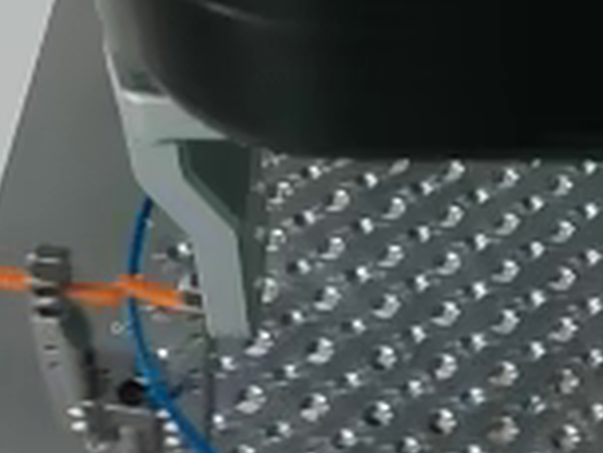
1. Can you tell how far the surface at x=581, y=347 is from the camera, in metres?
0.395 m
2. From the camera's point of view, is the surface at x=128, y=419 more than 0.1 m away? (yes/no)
yes
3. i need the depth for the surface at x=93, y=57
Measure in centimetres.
44.9 cm
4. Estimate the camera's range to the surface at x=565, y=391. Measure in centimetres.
39.0 cm
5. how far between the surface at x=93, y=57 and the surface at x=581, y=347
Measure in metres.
0.205 m
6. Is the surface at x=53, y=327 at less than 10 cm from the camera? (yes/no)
no
